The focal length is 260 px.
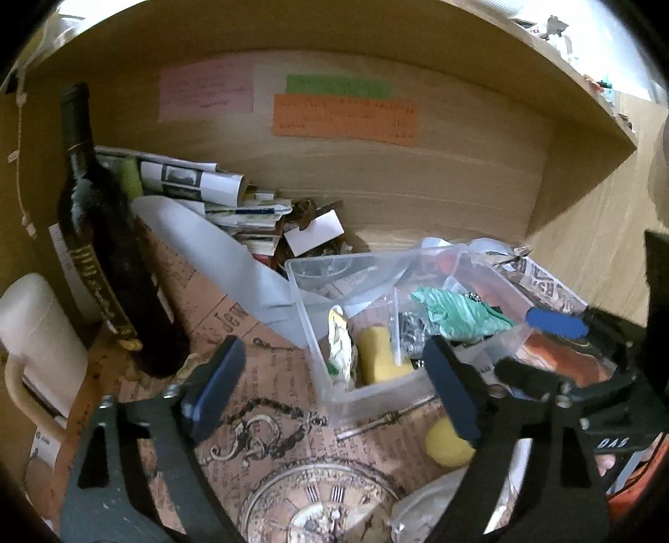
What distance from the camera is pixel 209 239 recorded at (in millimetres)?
232

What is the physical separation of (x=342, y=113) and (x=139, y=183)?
0.271m

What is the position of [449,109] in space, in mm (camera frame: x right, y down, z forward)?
(178, -251, 312)

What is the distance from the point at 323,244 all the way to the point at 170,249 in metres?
0.206

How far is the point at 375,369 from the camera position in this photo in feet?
0.701

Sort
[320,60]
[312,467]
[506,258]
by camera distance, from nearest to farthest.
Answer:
[312,467], [320,60], [506,258]

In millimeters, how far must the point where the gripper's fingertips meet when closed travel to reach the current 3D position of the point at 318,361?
47

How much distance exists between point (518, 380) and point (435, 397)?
0.127 metres

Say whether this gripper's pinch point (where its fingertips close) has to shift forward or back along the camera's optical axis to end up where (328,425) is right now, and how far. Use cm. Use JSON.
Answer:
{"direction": "forward", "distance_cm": 6.0}

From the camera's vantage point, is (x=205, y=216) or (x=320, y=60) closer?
(x=205, y=216)

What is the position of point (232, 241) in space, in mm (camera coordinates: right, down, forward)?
(-105, -30, 249)

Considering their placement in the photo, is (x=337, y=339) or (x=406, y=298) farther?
(x=406, y=298)

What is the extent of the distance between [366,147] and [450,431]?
1.174 ft

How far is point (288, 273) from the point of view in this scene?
245mm

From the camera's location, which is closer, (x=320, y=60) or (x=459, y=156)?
(x=320, y=60)

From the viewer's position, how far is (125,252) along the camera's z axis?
0.527 ft

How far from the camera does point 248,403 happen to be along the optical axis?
0.202 metres

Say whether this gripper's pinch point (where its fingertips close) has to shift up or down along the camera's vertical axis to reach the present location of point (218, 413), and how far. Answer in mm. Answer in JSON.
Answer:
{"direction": "down", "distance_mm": 17}

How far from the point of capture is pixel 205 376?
78mm

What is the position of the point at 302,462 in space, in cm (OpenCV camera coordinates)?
(-2.6, 15.2, 16.2)

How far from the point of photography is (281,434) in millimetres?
181

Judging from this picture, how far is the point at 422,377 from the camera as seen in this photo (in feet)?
0.555

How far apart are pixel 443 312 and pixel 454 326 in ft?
0.054

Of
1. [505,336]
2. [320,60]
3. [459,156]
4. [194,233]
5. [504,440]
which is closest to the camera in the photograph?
[504,440]

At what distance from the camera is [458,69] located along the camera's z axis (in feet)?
0.856

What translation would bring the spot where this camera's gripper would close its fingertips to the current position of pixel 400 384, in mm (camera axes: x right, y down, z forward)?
(45, 42, 28)

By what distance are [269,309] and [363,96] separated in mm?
311
